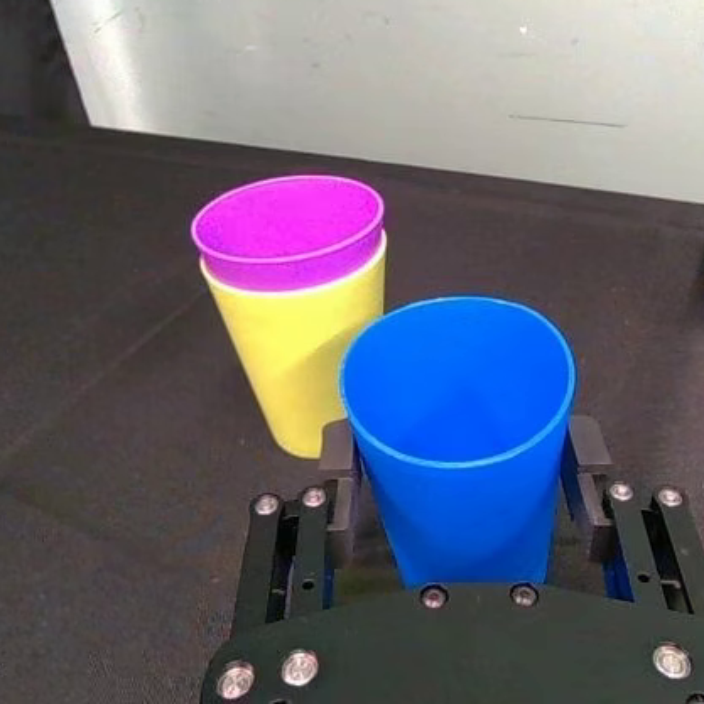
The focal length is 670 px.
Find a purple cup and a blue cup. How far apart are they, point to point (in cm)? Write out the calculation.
Purple cup: pixel (294, 232), depth ≈ 24.8 cm
Blue cup: pixel (458, 384), depth ≈ 20.5 cm
Gap across the image ≈ 7.8 cm
Depth gap = 24.8 - 20.5 = 4.3 cm
Straight-line distance = √(gap across the image² + depth gap²) = √(7.8² + 4.3²) = 8.9 cm
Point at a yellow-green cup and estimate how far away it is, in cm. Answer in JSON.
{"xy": [294, 336], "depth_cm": 21.0}
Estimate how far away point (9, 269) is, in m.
0.398
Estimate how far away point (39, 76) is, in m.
0.813
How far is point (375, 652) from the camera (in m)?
0.113
